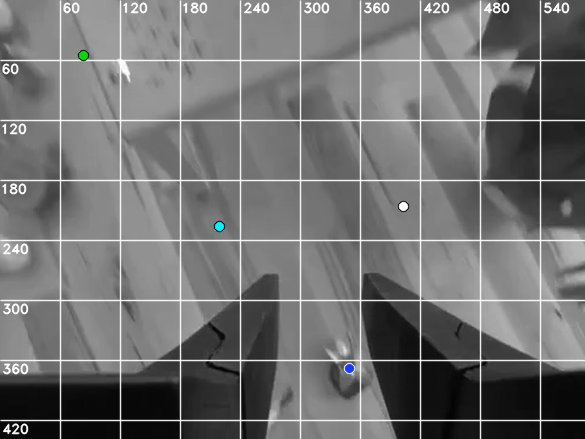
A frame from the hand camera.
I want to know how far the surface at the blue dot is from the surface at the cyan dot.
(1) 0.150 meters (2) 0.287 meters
1
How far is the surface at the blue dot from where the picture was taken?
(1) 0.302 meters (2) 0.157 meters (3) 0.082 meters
1
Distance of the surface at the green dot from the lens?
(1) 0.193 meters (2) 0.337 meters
2
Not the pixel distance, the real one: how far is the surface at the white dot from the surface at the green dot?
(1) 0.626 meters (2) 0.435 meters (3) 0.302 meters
3
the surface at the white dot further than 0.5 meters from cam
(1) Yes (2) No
2
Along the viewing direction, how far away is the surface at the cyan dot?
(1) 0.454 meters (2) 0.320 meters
2
